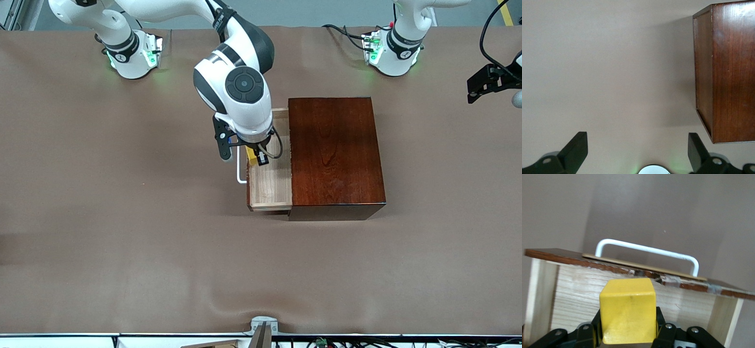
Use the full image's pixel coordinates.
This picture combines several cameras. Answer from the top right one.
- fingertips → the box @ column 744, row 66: 33.7 cm.
